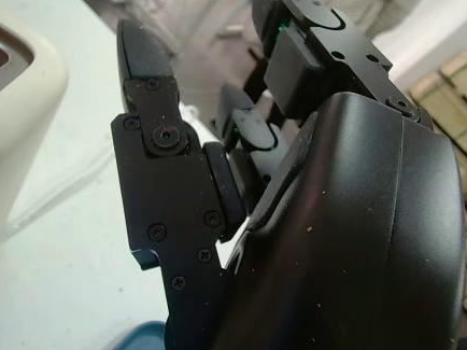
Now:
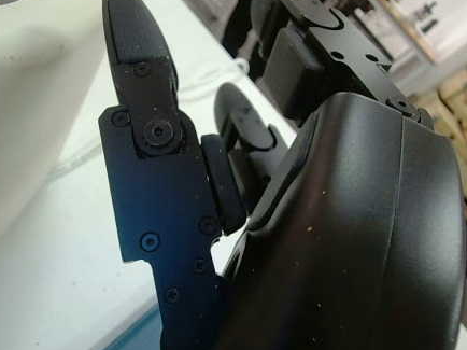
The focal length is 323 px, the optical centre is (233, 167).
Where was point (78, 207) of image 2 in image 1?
[27, 267]
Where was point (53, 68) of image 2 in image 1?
out of view
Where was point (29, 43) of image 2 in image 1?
out of view
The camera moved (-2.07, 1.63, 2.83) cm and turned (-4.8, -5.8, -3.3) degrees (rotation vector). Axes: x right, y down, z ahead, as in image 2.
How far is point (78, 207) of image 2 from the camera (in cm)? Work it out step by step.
Match in image 1: (27, 267)
Lens distortion: small
Without the rotation = (27, 267) rotated by (4.8, 5.8, 3.3) degrees = (70, 223)
Shift in y = 223 - 207 = 16 px
Pixels from centre = 223 - 167 = 56 px
Depth = (focal length * move down - pixels from centre * move ahead) / shift = (323 * 1.63 - 56 * 2.83) / 16 = (526.49 - 158.48) / 16 = 368.01 / 16 = 23.0 cm
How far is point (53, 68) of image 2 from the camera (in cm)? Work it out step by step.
Match in image 1: out of view, so can't triangulate
Depth ~ 10.2 cm
